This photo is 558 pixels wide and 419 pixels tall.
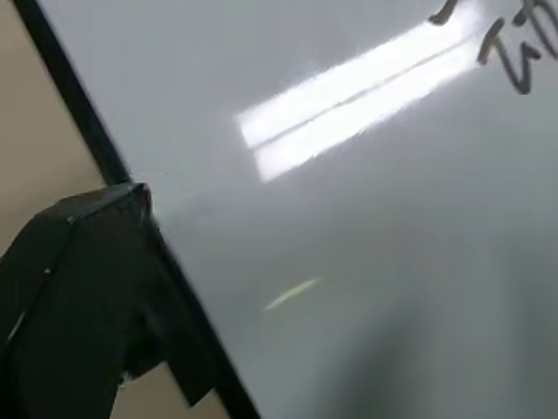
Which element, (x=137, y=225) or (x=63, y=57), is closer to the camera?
(x=137, y=225)

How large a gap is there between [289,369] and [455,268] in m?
0.044

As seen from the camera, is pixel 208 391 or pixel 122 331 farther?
pixel 208 391

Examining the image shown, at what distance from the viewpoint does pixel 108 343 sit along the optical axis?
88 millimetres

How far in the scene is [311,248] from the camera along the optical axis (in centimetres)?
14.2

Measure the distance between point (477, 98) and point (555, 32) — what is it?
0.033 meters

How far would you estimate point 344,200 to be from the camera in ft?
0.476

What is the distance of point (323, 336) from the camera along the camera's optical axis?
0.455 ft

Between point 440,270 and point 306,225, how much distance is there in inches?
1.27

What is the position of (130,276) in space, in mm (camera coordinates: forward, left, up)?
(98, 22, -10)

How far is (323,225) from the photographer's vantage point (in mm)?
143

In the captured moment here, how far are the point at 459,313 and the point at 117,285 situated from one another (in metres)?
0.083

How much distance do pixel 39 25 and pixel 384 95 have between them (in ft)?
0.255

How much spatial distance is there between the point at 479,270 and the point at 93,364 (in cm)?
9.5

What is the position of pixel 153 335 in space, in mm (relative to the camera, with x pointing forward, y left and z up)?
(132, 24, -24)

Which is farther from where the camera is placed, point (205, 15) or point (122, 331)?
point (205, 15)

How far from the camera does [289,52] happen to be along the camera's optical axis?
0.148 m

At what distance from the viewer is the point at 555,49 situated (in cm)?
16.5

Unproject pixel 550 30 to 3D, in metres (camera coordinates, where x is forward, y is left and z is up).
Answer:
(0.166, -0.072, 0.047)

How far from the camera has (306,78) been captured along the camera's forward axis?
0.148 metres

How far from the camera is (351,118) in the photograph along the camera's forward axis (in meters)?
0.149
